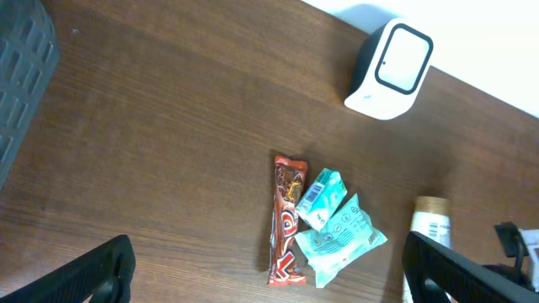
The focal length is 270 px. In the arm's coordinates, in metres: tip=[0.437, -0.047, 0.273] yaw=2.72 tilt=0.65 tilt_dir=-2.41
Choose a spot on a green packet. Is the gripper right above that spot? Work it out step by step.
Green packet: pixel (349, 236)
Where the gripper would land: (207, 203)
Error right in the picture ≈ 0.193 m
Error up in the picture ≈ -0.047 m
Picture right, in the arm's axes = (cos(yaw), sin(yaw)) = (cos(2.72), sin(2.72)) = (-0.912, 0.409)
Picture up, in the arm's axes = (-sin(yaw), cos(yaw)) = (-0.409, -0.912)
Move = error right × picture right + error up × picture up = 0.193 × (-0.912, 0.409) + (-0.047) × (-0.409, -0.912) = (-0.157, 0.122) m
New position = tip + move = (0.437, -0.047) + (-0.157, 0.122) = (0.280, 0.075) m
Length of the move = √((-0.157)² + 0.122²) = 0.199 m
Lined up (within 0.02 m)? 0.199 ≥ 0.02, so no
